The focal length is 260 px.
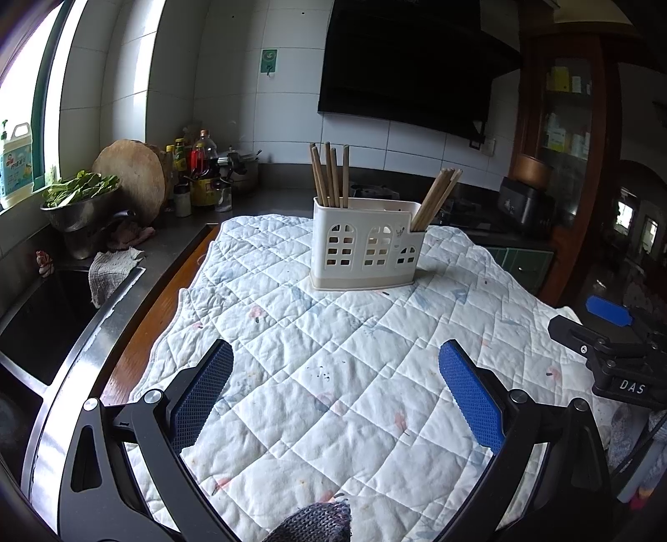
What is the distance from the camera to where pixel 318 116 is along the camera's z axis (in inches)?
41.71

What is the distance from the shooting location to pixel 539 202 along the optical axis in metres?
0.901

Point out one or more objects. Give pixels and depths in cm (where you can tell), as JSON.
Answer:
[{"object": "round wooden board", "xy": [129, 179], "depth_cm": 55.6}, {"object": "cream plastic utensil holder", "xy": [365, 246], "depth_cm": 40.0}, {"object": "quilted cloth", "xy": [334, 355], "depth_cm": 30.5}, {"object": "sink", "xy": [42, 317]}]

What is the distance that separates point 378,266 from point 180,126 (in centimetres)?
107.1

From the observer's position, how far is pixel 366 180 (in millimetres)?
1221

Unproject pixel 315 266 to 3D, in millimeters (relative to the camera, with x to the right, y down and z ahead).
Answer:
(-34, -5, 416)

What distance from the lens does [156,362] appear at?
0.250 meters

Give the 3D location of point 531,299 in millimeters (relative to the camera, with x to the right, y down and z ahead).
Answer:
(429, 66, 443)

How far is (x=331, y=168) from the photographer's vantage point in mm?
309

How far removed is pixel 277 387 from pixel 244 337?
0.306ft

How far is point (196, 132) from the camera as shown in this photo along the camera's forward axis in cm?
96.3

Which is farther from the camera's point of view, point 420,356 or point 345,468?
point 420,356

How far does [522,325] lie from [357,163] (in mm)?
1064

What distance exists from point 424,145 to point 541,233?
76.2 centimetres

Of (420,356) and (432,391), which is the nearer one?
(432,391)

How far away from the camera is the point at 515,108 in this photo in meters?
1.060

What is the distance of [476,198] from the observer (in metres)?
1.328
